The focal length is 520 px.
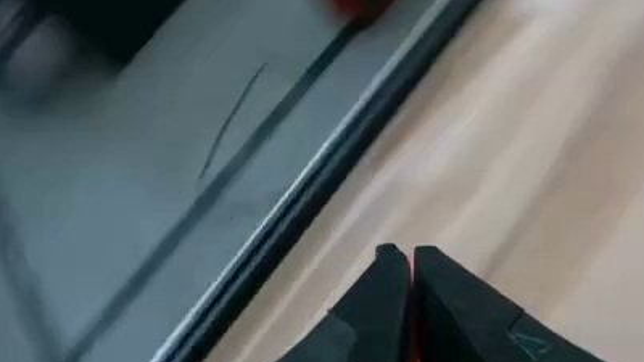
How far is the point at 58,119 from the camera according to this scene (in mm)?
2504

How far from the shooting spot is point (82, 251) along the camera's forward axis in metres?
1.926

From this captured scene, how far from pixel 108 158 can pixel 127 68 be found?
1.718 ft

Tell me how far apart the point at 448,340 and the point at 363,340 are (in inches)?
0.65

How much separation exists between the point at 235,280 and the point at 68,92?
254.2 cm

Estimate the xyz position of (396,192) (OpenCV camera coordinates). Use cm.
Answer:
(5.5, 0.8, 37.6)

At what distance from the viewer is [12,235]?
221.4 cm

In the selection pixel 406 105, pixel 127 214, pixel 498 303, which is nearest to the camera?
pixel 498 303

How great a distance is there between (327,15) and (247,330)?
169.4cm

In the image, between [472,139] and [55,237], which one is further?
[55,237]

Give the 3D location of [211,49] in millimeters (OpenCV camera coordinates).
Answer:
(-448, -545, 2187)

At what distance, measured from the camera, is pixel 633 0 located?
13.94 inches

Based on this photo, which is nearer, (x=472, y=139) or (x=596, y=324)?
(x=596, y=324)

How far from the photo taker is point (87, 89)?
2.530 meters

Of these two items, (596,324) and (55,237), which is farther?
(55,237)

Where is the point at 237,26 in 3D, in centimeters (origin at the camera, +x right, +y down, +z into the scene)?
(-34.2, -63.7, 217.6)

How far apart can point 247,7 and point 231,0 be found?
140 millimetres

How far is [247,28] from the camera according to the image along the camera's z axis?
2.135m

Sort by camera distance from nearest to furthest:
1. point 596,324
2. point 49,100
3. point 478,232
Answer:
point 596,324 < point 478,232 < point 49,100

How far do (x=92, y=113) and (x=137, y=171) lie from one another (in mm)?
563

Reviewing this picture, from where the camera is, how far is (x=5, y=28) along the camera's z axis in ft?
8.797

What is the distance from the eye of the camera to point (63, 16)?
2.252 m

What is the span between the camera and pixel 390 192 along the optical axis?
1.243ft
